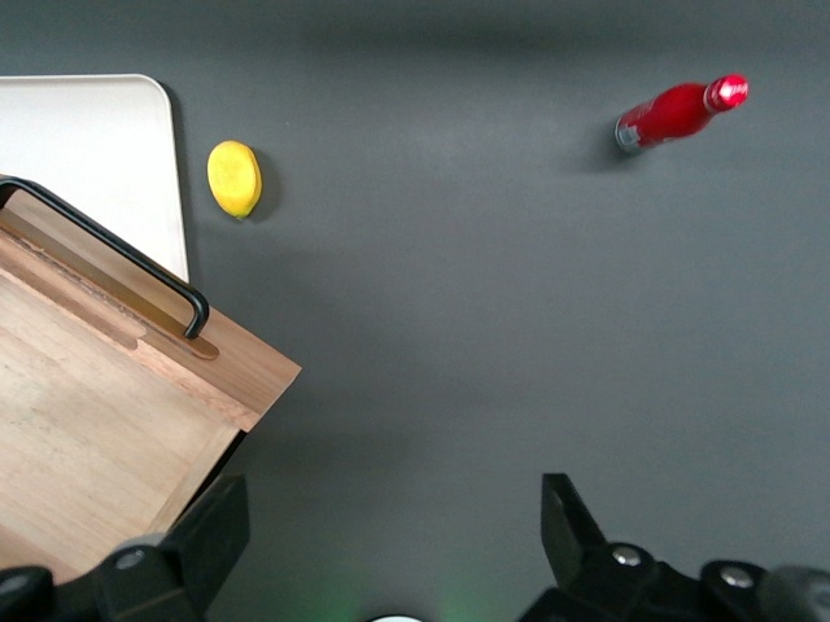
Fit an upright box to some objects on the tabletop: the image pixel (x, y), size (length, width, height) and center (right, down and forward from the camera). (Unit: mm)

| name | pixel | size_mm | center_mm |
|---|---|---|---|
| red bottle | [682, 110] | [47, 42, 187] | [261, -201, 515] |

